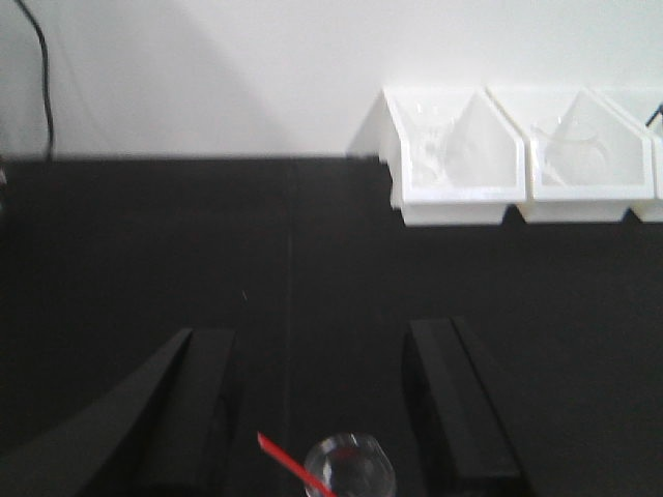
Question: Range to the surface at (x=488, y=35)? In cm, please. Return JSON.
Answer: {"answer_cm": 73.9}

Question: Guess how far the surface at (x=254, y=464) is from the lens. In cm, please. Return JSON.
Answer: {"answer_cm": 41.0}

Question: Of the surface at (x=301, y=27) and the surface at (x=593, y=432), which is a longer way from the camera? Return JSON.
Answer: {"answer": "surface at (x=301, y=27)"}

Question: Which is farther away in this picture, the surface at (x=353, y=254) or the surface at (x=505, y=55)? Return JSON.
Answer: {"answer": "surface at (x=505, y=55)"}

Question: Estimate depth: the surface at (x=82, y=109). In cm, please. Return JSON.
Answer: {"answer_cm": 77.8}

